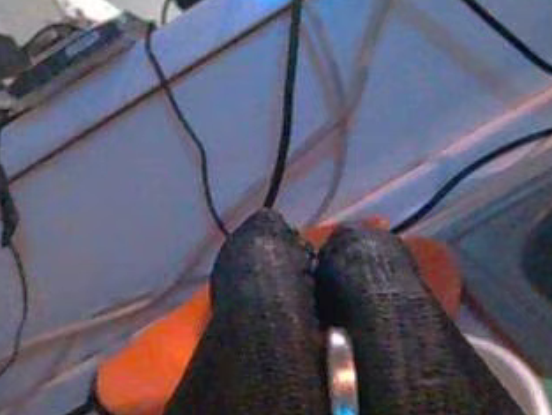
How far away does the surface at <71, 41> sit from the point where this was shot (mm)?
502 mm

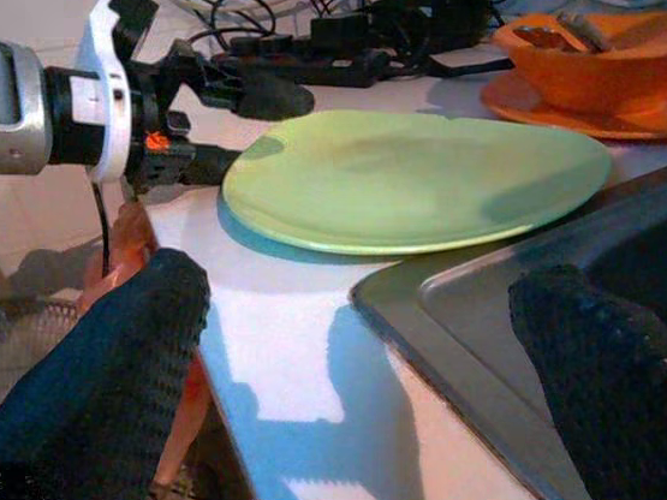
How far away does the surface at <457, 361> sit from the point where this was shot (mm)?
171 mm

